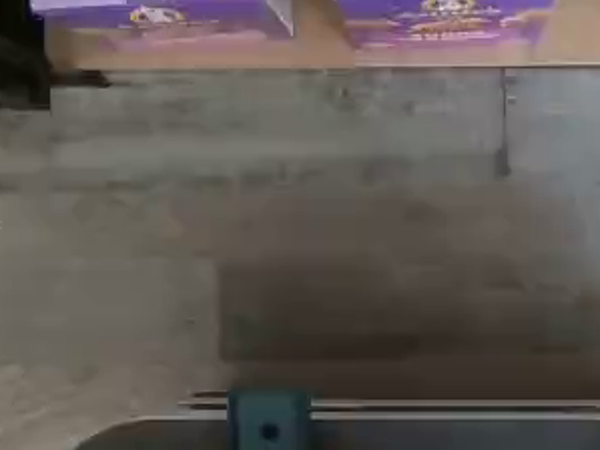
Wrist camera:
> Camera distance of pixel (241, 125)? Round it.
40 inches.
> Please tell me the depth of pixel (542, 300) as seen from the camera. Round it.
39 inches.
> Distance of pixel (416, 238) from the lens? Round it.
39 inches.
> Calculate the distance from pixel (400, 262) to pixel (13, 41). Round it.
14 inches.
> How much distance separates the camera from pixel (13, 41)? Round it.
36 inches.
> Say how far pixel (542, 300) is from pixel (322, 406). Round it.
13 inches.
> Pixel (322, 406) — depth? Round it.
28 inches.
